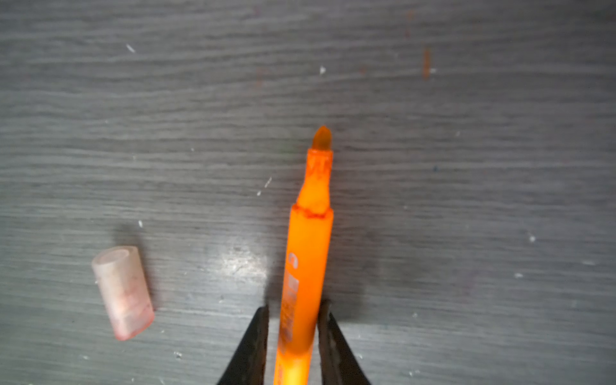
The gripper's vertical error to the orange plastic marker at (311, 219), expressed in its own frame, is 49 millimeters up.
The off-center distance of the orange plastic marker at (311, 219) from the gripper centerline is 6 millimeters to the right.
Laterally, the translucent pink cap at (116, 265) lies away from the gripper tips by 71 millimeters to the left.
Looking down the gripper's axis, the fingertips are behind the translucent pink cap at (116, 265) by 5 millimeters.
